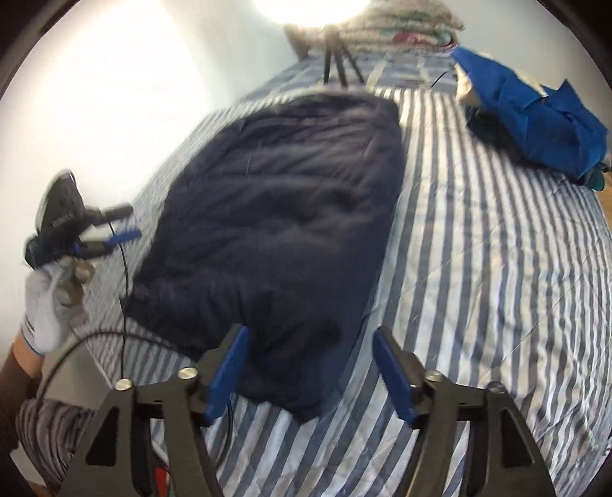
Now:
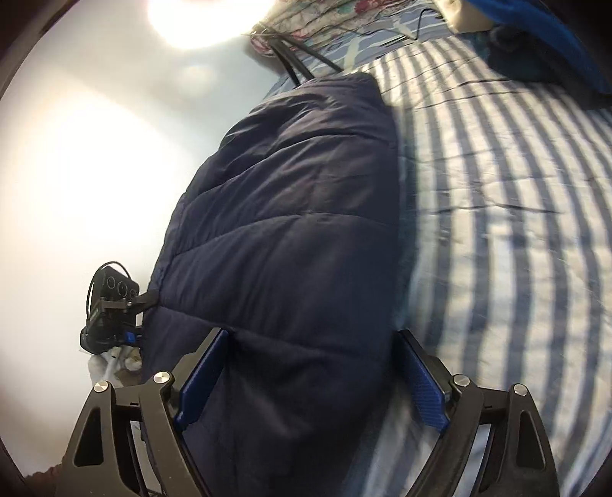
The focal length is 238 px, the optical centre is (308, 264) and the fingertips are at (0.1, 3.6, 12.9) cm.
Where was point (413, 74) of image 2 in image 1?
[420, 113]
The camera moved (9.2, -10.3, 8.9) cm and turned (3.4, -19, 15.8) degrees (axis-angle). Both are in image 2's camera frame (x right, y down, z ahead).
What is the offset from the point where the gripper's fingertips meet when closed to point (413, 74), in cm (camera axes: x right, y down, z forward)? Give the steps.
In image 1: (420, 113)
Lens distortion: too large to triangulate
Depth: about 17.1 cm
Right of the camera: about 11.1 cm
Down from the camera: about -20.0 cm
From the fingertips = (right, down, depth) - fingertips = (11.1, -20.0, 17.1) - (0.1, 3.6, 12.9) = (11.0, -23.6, 4.2) cm
Is that point where the fingertips would close? no
